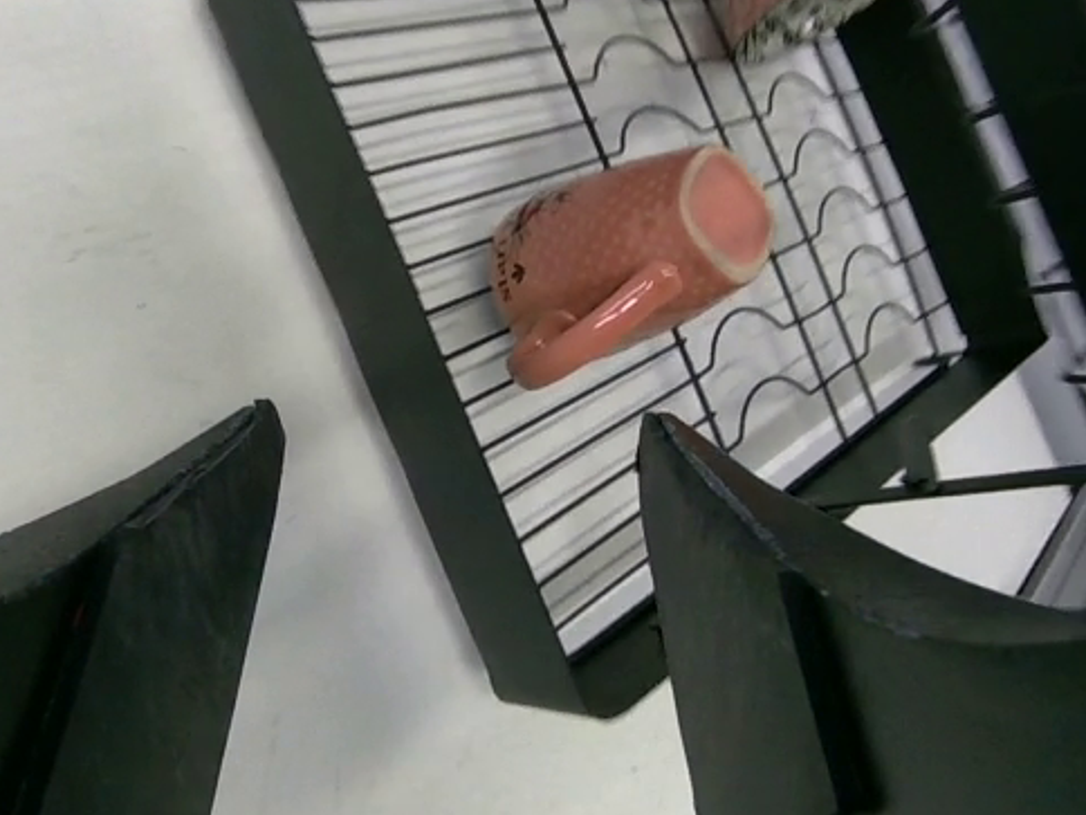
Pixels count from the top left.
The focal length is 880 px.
Is the salmon-pink mug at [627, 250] under 3 cm wide? Write 1 for yes and 0 for no. 0
Left or right: which way does the salmon-pink mug travel to reach the dish rack at [454, 46] in this shot? left
Looking at the picture, is the salmon-pink mug down or up from the dish rack at [454, 46]? Just say which. down
